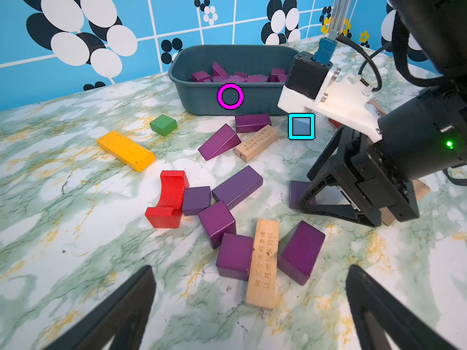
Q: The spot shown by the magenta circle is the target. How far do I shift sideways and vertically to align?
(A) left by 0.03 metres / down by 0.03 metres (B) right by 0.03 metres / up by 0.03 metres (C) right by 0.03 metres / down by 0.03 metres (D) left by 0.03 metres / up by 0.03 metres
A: D
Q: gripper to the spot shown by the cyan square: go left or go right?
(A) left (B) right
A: B
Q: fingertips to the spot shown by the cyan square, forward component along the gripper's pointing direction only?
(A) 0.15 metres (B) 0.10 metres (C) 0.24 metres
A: C
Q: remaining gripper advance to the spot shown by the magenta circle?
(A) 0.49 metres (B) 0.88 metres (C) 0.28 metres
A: C
